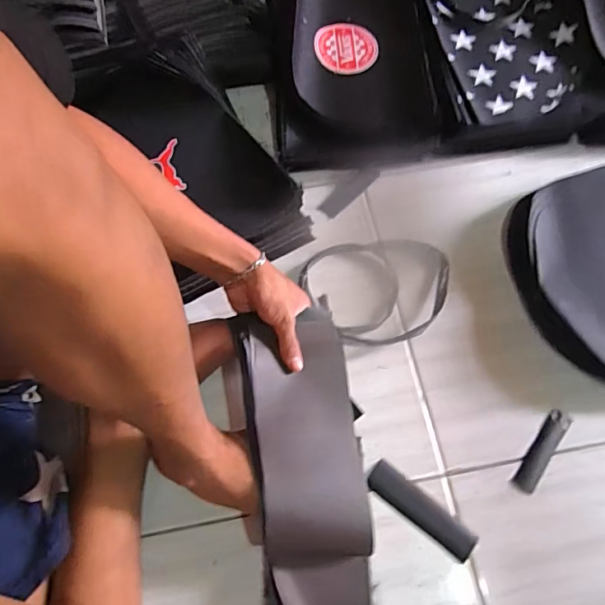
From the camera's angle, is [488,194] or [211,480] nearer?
[211,480]

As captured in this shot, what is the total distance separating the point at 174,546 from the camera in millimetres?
514

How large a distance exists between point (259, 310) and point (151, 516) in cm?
25.1

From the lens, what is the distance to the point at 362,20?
0.737 metres

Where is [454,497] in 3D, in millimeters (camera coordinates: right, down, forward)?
(166, 213, 542)

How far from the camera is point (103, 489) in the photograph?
486 millimetres

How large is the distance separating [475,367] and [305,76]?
439mm

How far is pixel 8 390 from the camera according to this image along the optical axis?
1.370ft

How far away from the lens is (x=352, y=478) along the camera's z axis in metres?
0.501

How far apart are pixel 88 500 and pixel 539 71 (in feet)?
2.542

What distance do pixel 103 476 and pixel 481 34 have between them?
2.505ft

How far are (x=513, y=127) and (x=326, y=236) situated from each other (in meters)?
0.294

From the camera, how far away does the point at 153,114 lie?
0.639 m

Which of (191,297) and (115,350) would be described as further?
(191,297)

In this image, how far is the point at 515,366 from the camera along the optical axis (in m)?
0.590

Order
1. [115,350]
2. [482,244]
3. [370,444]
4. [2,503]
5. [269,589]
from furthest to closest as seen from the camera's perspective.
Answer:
[482,244] → [370,444] → [269,589] → [2,503] → [115,350]

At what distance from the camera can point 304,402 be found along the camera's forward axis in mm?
517

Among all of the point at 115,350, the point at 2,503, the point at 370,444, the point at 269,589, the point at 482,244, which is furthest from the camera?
the point at 482,244

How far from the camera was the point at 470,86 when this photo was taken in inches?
26.88

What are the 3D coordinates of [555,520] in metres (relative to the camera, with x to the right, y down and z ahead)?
(0.270, 0.233, 0.534)

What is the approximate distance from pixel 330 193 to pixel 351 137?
0.081 meters

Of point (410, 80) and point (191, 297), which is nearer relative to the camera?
point (191, 297)

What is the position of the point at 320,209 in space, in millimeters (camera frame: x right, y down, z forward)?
(24, -126, 669)
